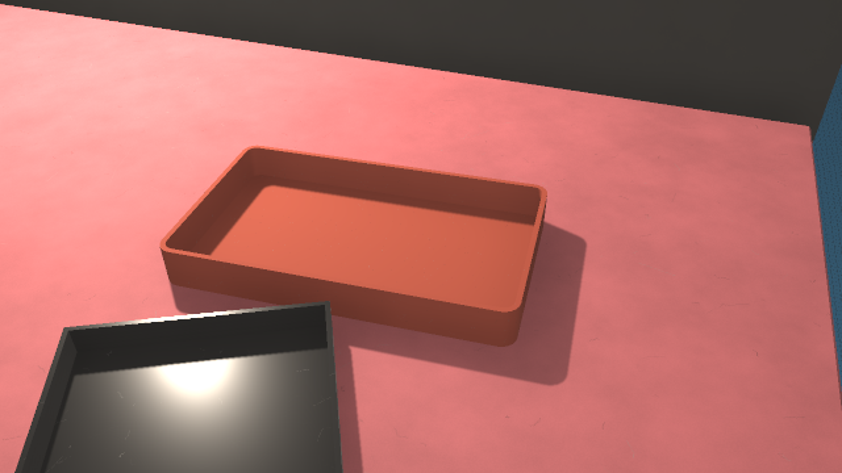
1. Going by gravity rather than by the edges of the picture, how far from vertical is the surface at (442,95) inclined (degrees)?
about 90 degrees
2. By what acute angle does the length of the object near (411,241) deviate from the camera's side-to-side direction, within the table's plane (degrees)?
about 15 degrees
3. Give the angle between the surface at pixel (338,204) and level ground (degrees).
about 0 degrees
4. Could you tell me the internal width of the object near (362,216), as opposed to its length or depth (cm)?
about 13 cm
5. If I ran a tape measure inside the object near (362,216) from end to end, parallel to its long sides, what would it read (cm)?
about 23 cm
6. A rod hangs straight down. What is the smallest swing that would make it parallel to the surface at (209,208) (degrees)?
about 0 degrees
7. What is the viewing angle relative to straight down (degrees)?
about 53 degrees
